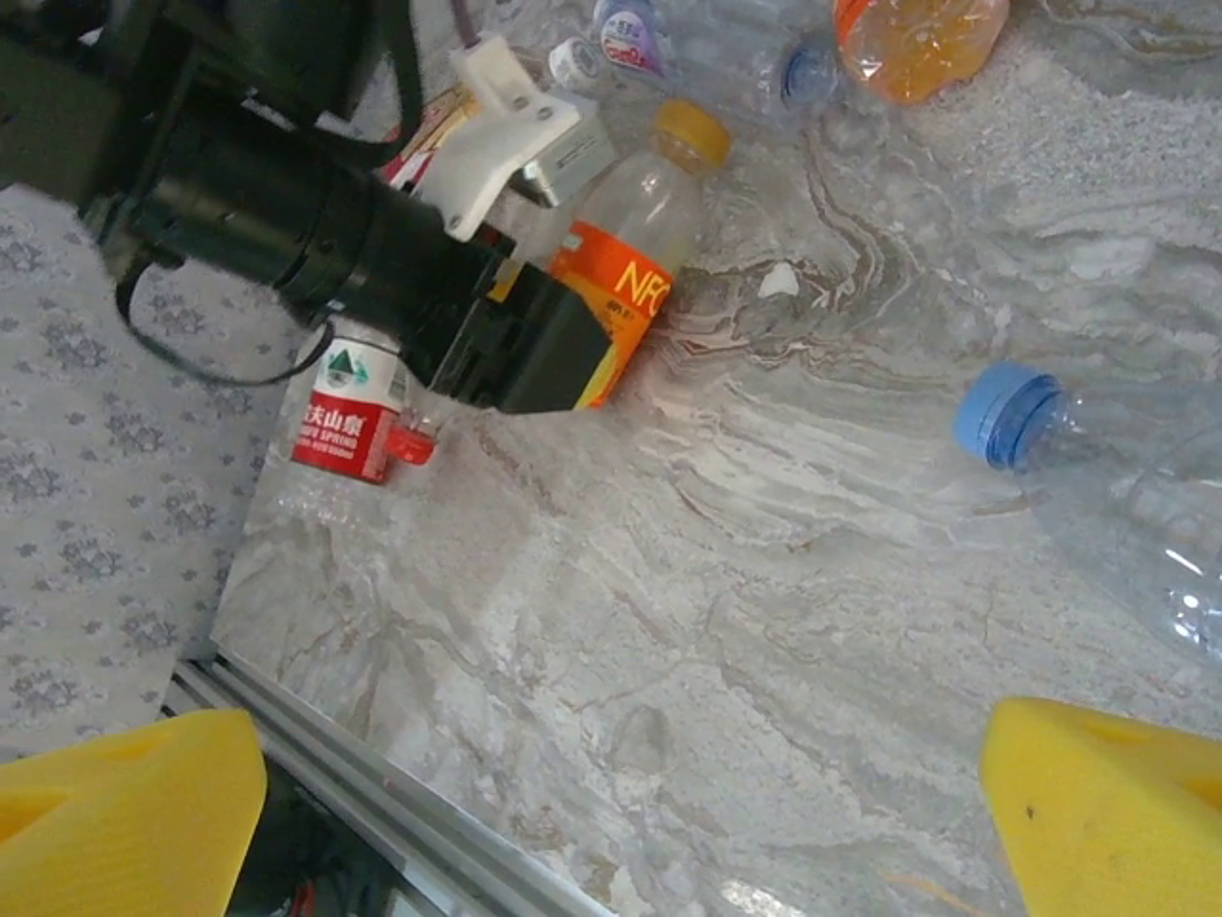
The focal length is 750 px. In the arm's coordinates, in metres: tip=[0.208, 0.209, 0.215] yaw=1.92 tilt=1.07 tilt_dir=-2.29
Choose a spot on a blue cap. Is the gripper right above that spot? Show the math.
Blue cap: at (1012, 392)
Where the gripper would land: (1053, 770)
Error right in the image: about 0.026 m, after correcting for the viewing angle (in raw pixels, the point is left of the landing spot)
Error up in the image: about 0.103 m
Image right, in the arm's axes = (cos(yaw), sin(yaw)) = (cos(1.92), sin(1.92)) = (-0.342, 0.940)
Image up, in the arm's axes = (-sin(yaw), cos(yaw)) = (-0.940, -0.342)
Move = error right * image right + error up * image up = 0.026 * (-0.342, 0.940) + 0.103 * (-0.940, -0.342) = (-0.106, -0.011) m
Target = tip + move = (0.208, 0.209) + (-0.106, -0.011) = (0.102, 0.198) m
Length of the move = sqrt((-0.106)^2 + (-0.011)^2) = 0.107 m
Lined up (within 0.02 m)? 0.107 >= 0.02, so no
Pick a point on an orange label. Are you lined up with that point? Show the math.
Orange label: at (621, 285)
Where the gripper would land: (1053, 770)
Error right in the image: about -0.118 m
Error up in the image: about 0.214 m
Image right, in the arm's axes = (cos(yaw), sin(yaw)) = (cos(1.92), sin(1.92)) = (-0.342, 0.940)
Image up, in the arm's axes = (-sin(yaw), cos(yaw)) = (-0.940, -0.342)
Move = error right * image right + error up * image up = -0.118 * (-0.342, 0.940) + 0.214 * (-0.940, -0.342) = (-0.161, -0.184) m
Target = tip + move = (0.208, 0.209) + (-0.161, -0.184) = (0.047, 0.025) m
Length of the move = sqrt((-0.161)^2 + (-0.184)^2) = 0.244 m
Lined up (within 0.02 m)? 0.244 >= 0.02, so no
